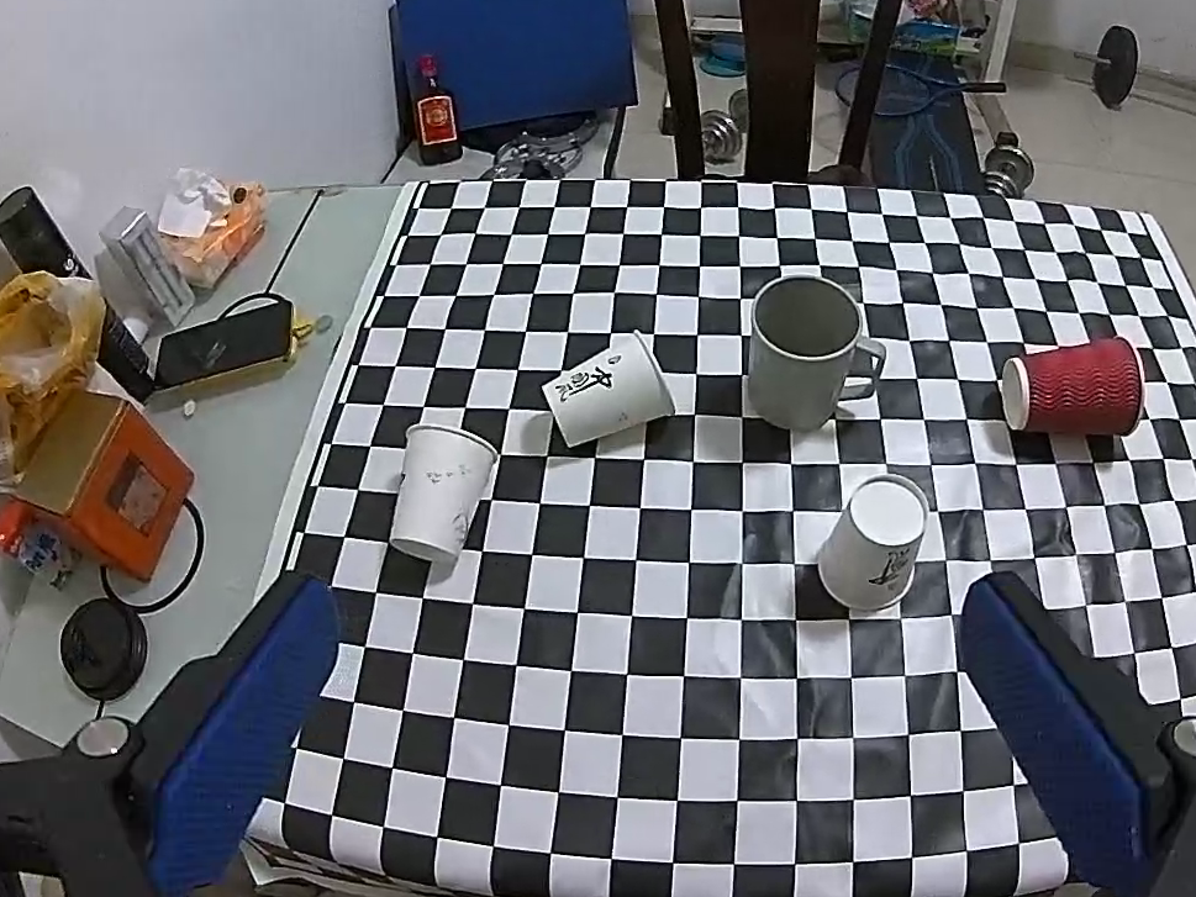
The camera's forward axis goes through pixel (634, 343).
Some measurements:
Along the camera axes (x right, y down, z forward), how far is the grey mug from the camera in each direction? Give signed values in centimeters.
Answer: 14.6, 1.3, 55.2
